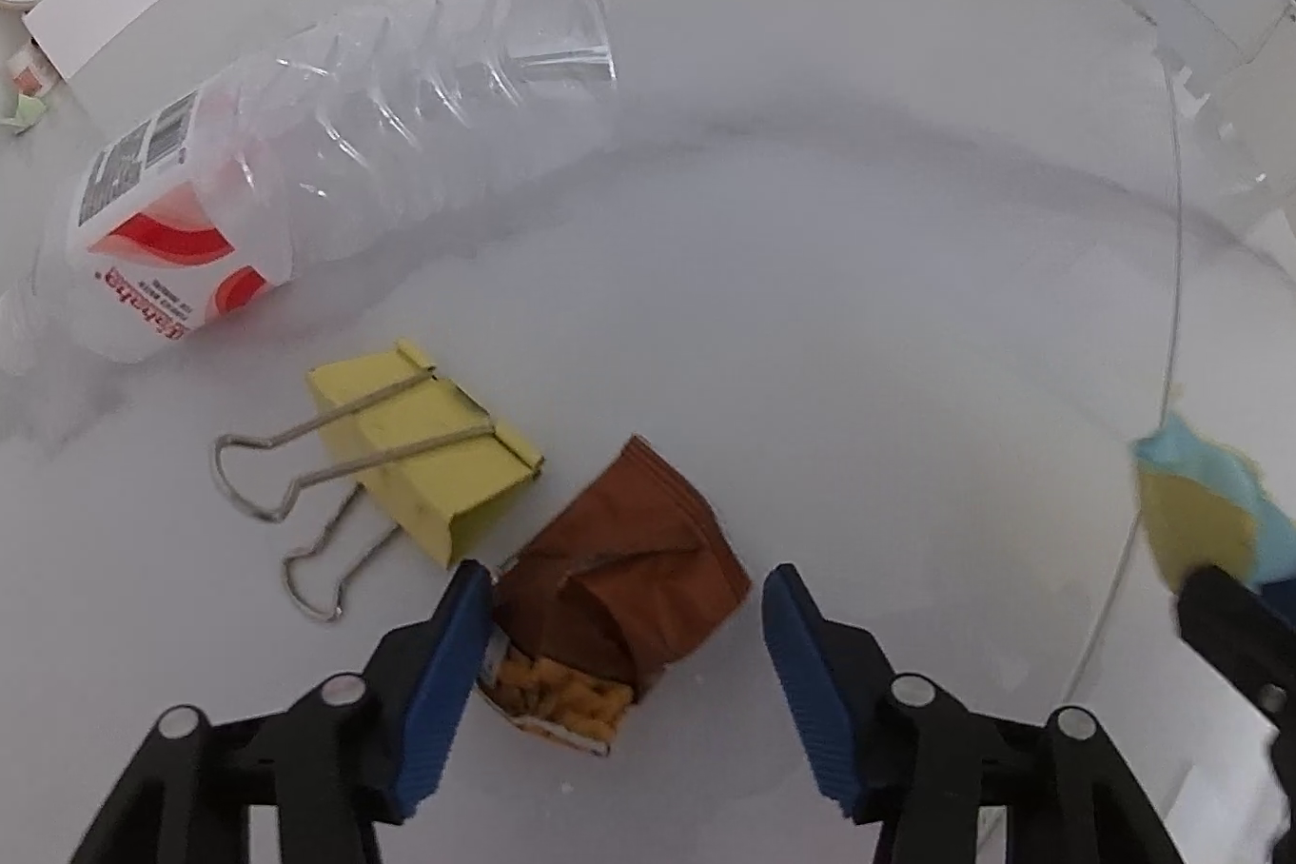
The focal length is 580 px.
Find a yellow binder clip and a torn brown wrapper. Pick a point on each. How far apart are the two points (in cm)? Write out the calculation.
Yellow binder clip: at (422, 448), depth ≈ 11.5 cm
Torn brown wrapper: at (633, 577), depth ≈ 11.2 cm
Gap in the image plane ≈ 5.1 cm
Depth gap = 11.5 − 11.2 = 0.3 cm
Total distance = √(gap in the image plane² + depth gap²) = √(5.1² + 0.3²) = 5.1 cm
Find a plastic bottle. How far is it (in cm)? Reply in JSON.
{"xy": [469, 88], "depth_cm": 11.7}
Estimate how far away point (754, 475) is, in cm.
13.5
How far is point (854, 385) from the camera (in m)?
0.142
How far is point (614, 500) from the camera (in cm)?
11.9
